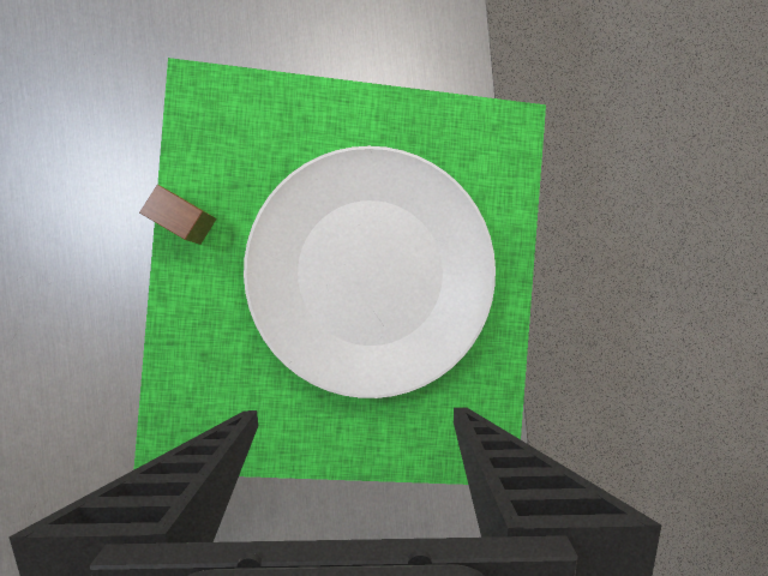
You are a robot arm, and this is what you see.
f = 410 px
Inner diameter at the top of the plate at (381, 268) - 24.2 cm
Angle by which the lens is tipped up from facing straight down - 5 deg
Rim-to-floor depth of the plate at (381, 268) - 2.7 cm
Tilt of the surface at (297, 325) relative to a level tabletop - 28 deg
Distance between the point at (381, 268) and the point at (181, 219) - 19.4 cm
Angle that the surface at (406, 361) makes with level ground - 29 deg
